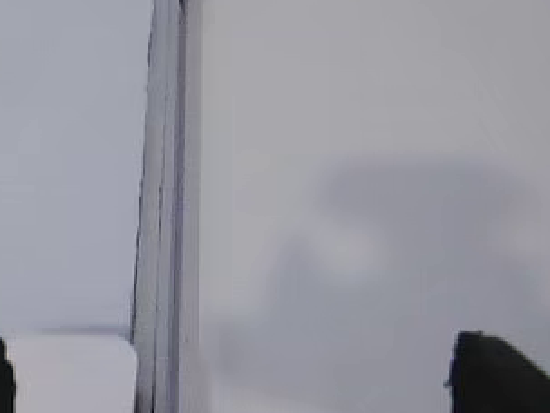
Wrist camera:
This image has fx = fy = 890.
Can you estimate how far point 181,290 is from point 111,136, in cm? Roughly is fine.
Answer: 11 centimeters.
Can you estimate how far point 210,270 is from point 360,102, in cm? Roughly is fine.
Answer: 14 centimeters.
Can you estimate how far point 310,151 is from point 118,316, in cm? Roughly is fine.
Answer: 14 centimeters.
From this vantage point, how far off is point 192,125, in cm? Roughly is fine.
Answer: 49 centimeters.
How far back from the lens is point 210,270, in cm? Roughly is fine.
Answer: 43 centimeters.
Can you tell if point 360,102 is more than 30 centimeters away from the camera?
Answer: Yes.
